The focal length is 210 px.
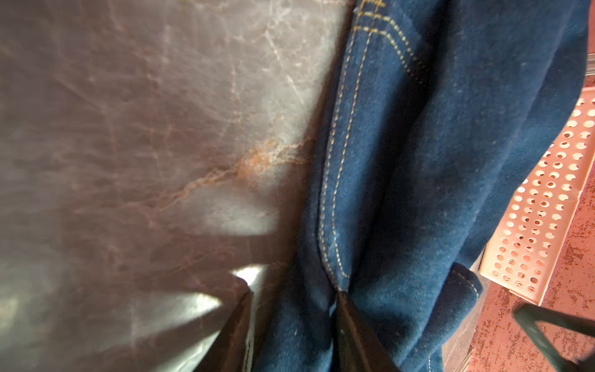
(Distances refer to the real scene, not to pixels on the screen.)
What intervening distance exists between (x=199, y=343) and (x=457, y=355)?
0.638m

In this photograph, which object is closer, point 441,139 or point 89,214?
point 89,214

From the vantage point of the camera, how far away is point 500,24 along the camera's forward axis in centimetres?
7.7

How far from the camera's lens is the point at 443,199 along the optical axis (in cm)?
8.5

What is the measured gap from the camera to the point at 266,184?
9.0cm

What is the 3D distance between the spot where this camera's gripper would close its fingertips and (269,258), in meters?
0.022

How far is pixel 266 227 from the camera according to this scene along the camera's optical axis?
0.311 ft

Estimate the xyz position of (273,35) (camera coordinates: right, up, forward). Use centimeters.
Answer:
(-0.8, 5.2, 7.8)

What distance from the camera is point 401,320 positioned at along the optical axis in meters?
0.088

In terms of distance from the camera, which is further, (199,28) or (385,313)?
(385,313)

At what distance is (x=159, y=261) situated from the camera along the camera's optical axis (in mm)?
72

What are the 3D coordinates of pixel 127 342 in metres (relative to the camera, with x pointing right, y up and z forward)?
(-0.057, -0.050, 0.071)

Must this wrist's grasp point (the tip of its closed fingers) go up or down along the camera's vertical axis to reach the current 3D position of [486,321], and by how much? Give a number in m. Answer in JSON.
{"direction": "down", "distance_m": 0.309}

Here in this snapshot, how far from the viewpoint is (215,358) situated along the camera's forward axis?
62mm

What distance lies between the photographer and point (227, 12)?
0.223ft

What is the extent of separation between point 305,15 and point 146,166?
0.078 meters

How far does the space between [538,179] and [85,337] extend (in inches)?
19.90

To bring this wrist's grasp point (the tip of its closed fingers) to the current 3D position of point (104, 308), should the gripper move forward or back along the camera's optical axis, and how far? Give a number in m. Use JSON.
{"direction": "back", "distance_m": 0.030}

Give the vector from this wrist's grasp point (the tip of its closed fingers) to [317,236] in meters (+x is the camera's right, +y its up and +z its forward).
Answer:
(0.009, 0.030, -0.008)

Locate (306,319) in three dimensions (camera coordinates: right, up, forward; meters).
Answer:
(0.005, -0.052, 0.086)

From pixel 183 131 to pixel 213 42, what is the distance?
0.029 metres

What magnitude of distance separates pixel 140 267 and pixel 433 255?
110mm

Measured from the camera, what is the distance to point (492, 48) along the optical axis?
0.258 ft
